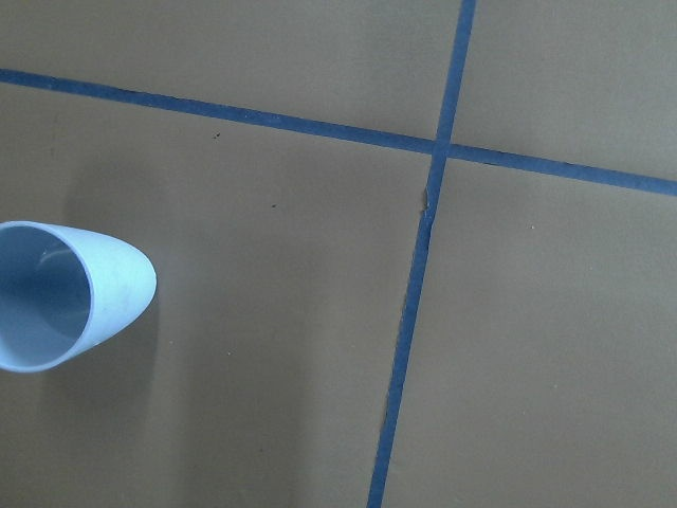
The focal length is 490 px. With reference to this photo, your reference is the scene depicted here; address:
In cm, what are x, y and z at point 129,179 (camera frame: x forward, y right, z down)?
(35.5, -15.2, -5.3)

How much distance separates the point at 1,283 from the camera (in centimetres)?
28.6

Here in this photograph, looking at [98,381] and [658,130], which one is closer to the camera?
[658,130]

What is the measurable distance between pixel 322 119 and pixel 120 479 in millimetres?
304

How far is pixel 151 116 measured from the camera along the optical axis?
0.353 meters

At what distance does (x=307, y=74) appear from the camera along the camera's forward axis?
0.347 meters

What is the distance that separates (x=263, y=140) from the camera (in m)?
0.350

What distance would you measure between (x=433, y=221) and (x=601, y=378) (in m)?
0.162

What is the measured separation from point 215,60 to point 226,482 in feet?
1.002

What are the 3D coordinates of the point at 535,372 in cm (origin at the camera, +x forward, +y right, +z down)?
(34.6, 13.8, 8.5)

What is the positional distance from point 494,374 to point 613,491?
118mm

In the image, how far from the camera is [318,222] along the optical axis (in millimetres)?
350

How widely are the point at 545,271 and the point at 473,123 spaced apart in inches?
4.55

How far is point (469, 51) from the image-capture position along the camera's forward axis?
342 millimetres

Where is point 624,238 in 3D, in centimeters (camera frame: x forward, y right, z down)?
(34.0, 19.8, -1.0)

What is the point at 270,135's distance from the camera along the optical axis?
0.350m

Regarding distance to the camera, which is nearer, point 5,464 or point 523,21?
point 523,21

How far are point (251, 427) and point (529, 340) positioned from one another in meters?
0.209

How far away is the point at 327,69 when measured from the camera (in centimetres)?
34.7

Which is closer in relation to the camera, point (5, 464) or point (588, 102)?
point (588, 102)

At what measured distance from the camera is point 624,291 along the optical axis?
341mm
